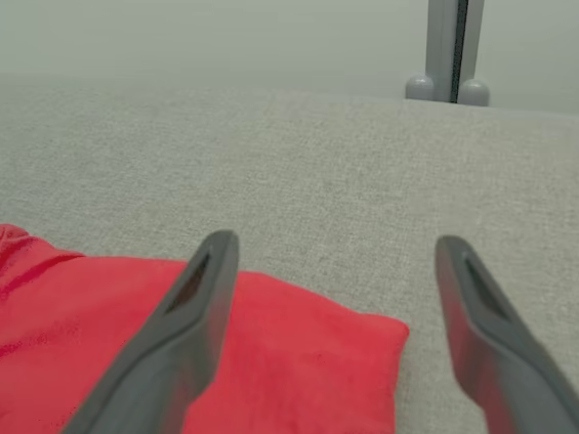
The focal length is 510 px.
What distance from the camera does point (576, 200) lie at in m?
0.265

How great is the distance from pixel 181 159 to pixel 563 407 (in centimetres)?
30.5

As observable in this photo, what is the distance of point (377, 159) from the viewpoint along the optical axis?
31.7 centimetres

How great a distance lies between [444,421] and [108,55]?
0.818 m

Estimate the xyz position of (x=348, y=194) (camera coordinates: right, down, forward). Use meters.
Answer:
(0.034, -0.013, 0.289)

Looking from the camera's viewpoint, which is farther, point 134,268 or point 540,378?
point 134,268

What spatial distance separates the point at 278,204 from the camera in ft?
0.955

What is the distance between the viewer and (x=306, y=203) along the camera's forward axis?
0.944 ft

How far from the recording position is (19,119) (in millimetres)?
426

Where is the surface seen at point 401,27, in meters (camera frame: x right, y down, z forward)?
(0.139, -0.240, 0.617)

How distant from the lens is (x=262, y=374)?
17.4 centimetres

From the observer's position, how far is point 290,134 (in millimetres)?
356

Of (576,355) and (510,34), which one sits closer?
(576,355)

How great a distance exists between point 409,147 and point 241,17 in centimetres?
45.8

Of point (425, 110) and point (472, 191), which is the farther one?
point (425, 110)

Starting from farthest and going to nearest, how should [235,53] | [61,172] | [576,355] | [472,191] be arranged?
1. [235,53]
2. [61,172]
3. [472,191]
4. [576,355]

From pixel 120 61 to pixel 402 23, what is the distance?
47.0 cm

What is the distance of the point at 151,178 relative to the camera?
1.075ft

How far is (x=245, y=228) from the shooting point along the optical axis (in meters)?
0.277

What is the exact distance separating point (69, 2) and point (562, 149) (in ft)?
2.502

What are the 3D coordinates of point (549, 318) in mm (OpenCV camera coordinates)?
(114, 45, 208)

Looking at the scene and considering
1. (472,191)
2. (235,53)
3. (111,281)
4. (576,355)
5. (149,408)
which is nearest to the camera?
(149,408)

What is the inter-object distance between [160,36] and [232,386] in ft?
2.316
